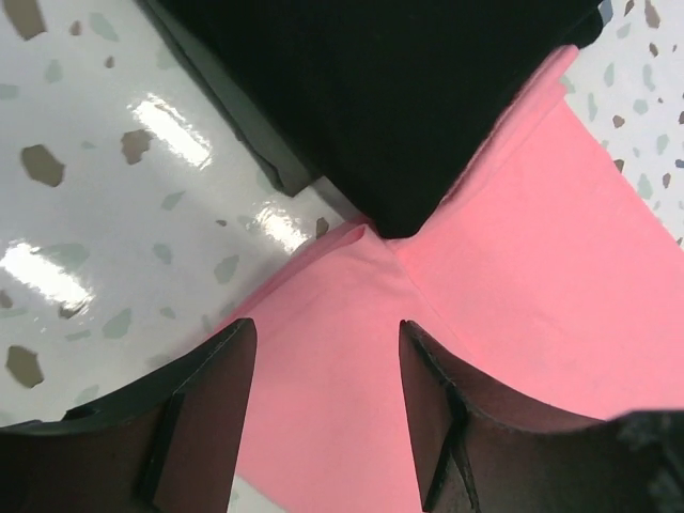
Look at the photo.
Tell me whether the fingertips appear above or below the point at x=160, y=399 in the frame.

above

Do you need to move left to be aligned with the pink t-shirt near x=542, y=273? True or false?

false

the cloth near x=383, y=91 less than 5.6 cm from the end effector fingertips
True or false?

false

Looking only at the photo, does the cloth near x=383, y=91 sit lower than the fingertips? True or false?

false

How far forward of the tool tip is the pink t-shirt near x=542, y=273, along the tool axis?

9.9 cm

